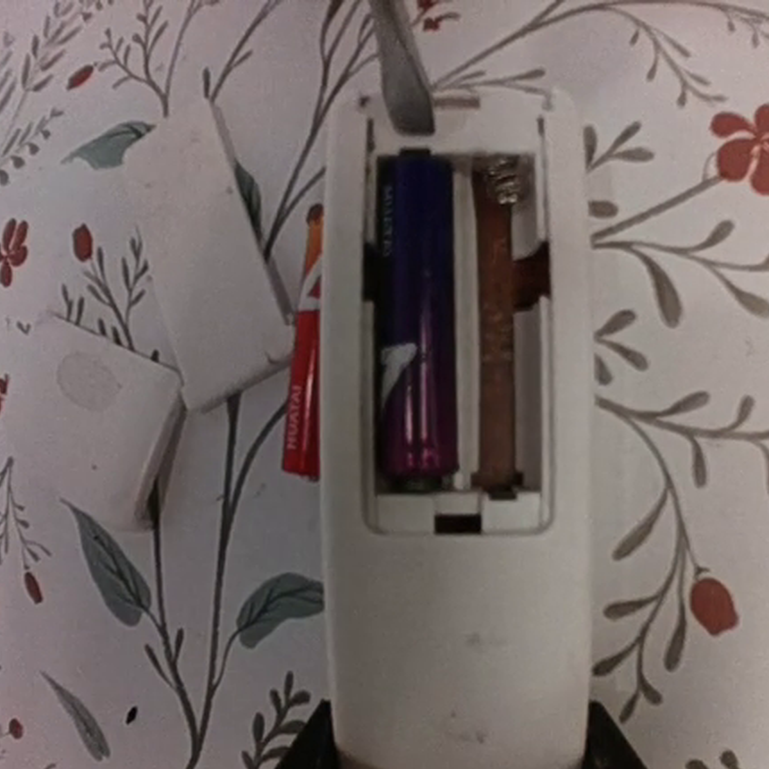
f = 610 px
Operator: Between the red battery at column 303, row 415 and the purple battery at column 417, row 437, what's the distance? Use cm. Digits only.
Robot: 2.9
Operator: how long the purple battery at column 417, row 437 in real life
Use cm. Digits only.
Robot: 4.4
